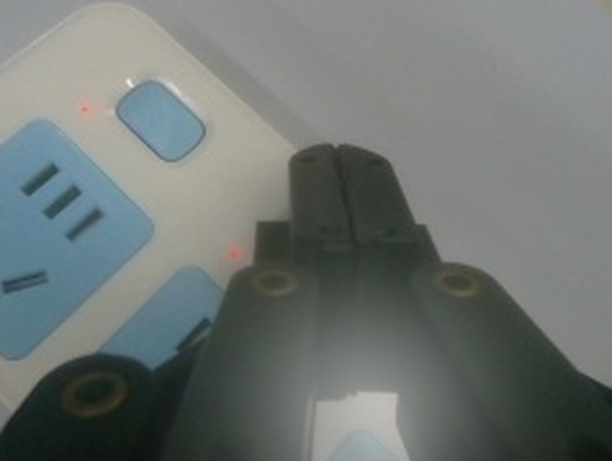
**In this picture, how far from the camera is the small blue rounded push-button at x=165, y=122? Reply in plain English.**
The depth is 11.5 centimeters.

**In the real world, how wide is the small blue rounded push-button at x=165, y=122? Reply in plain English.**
Around 1.2 centimeters, I'd say.

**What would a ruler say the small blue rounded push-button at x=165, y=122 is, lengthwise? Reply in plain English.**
I'd guess 1.9 centimeters.

